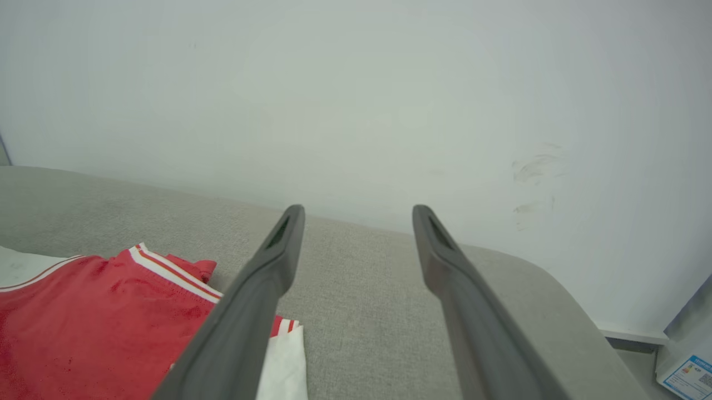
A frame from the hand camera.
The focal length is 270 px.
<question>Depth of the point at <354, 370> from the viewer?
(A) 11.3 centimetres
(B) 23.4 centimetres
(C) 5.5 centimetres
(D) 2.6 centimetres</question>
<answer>B</answer>
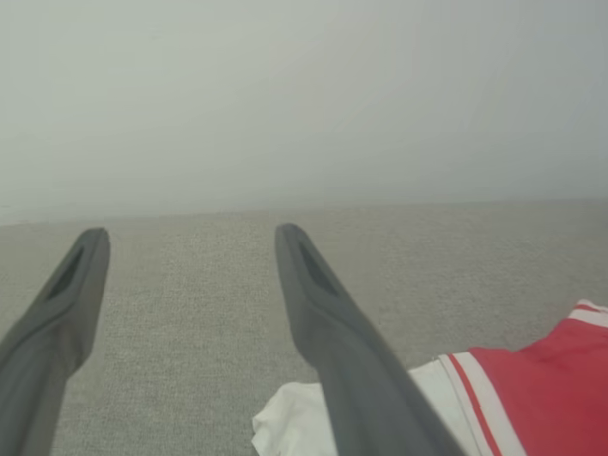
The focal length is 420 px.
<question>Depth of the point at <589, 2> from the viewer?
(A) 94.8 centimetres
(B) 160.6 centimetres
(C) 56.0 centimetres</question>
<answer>C</answer>
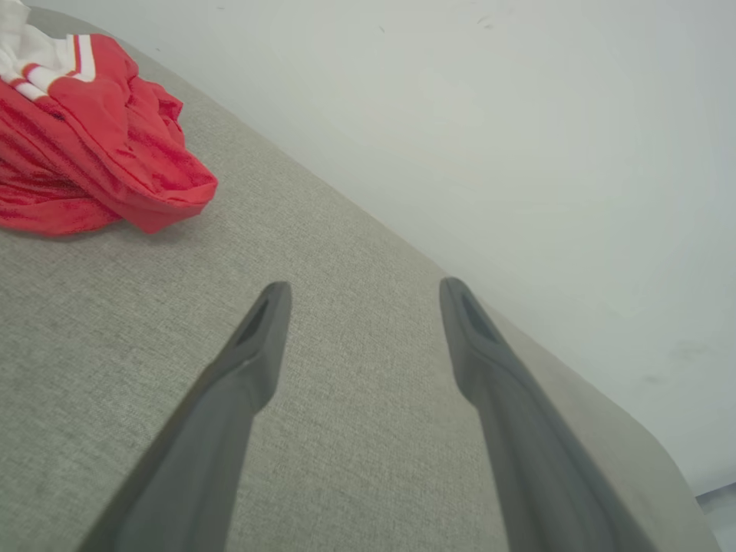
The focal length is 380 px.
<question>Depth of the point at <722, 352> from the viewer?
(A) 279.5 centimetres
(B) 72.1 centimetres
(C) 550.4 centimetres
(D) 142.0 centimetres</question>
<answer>B</answer>
